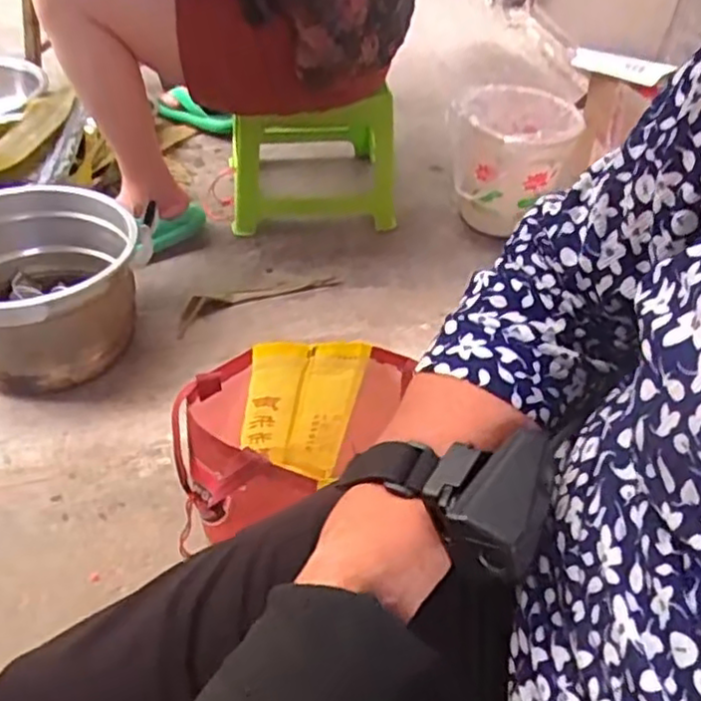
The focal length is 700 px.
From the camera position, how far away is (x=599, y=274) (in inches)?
13.10

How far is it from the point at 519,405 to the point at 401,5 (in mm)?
965

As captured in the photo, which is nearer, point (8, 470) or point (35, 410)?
point (8, 470)

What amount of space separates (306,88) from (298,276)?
13.21 inches

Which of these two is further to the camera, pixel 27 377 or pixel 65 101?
pixel 65 101

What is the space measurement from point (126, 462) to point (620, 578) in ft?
2.629

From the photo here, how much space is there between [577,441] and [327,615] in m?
0.152

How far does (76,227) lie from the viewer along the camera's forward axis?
1.136 meters

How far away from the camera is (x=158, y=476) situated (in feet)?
3.091

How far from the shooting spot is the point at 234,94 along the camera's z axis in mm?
1053

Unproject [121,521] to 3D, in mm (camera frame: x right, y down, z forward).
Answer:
(-289, 216, 886)

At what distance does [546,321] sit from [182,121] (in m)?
1.376

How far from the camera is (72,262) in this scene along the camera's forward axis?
117.9cm

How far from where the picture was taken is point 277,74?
101.6 centimetres

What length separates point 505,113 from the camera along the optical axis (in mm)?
1335

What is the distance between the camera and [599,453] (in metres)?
0.319

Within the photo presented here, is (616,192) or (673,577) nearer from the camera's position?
(673,577)

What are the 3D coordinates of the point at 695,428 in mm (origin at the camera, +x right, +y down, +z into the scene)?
(114, 26, 230)

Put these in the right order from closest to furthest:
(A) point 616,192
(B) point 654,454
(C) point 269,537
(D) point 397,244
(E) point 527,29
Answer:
(B) point 654,454, (A) point 616,192, (C) point 269,537, (D) point 397,244, (E) point 527,29

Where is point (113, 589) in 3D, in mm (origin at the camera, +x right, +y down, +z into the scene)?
(-273, 275, 804)

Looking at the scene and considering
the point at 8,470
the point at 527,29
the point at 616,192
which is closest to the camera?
the point at 616,192

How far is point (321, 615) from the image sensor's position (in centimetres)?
26.8

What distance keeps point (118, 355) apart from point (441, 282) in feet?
1.981
